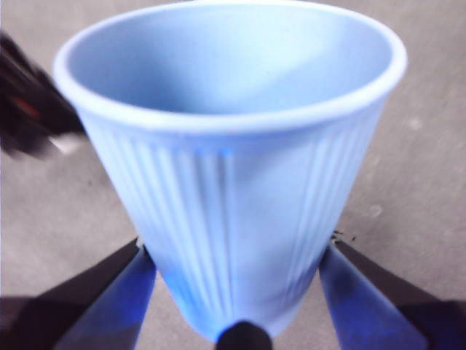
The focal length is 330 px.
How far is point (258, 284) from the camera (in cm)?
9.1
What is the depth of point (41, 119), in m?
0.21
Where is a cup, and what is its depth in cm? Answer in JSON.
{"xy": [233, 168], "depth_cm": 5.9}
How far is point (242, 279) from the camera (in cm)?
8.7
